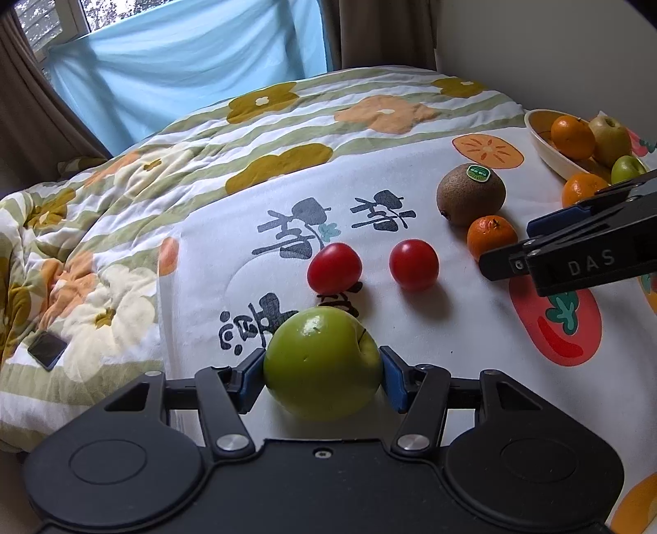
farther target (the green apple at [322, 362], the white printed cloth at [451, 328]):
The white printed cloth
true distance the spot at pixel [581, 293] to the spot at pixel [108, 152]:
171 cm
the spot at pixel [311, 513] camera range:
4 cm
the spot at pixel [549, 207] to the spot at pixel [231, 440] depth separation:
16 cm
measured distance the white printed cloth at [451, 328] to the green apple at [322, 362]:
10 cm
